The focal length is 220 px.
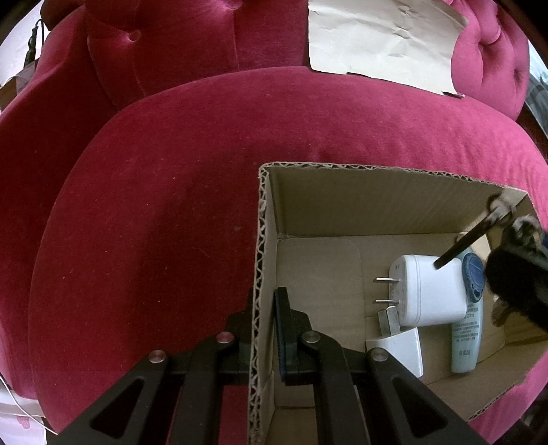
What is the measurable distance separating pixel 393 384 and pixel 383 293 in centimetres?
8.0

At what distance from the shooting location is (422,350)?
0.10 m

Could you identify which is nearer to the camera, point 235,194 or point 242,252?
point 242,252

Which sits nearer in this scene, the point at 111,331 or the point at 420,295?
the point at 420,295

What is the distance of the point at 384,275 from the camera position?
0.429ft

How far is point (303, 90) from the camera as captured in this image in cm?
24.6

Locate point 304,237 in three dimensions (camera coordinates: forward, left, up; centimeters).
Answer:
(14.8, -2.1, -1.0)

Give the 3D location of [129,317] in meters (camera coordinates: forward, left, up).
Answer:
(0.125, 0.106, -0.068)

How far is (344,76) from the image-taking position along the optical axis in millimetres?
264

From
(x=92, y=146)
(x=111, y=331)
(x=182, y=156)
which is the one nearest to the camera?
(x=111, y=331)

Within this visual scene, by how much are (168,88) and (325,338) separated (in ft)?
1.45

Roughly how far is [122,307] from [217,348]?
4.47 inches

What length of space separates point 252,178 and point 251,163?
18 mm

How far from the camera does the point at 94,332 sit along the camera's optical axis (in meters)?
0.12

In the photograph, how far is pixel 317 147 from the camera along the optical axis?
0.19 meters

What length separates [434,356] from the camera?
0.10 meters

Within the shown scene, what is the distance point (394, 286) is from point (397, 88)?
0.989ft

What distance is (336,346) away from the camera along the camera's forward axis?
7.2 cm

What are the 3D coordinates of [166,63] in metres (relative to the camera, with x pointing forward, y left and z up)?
(0.282, 0.188, 0.291)

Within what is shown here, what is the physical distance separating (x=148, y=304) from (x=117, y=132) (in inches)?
11.11

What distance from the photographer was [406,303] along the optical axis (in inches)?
3.92

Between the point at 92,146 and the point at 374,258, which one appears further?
the point at 92,146

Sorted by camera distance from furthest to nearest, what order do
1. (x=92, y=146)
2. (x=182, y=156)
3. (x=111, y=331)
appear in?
(x=92, y=146) → (x=182, y=156) → (x=111, y=331)
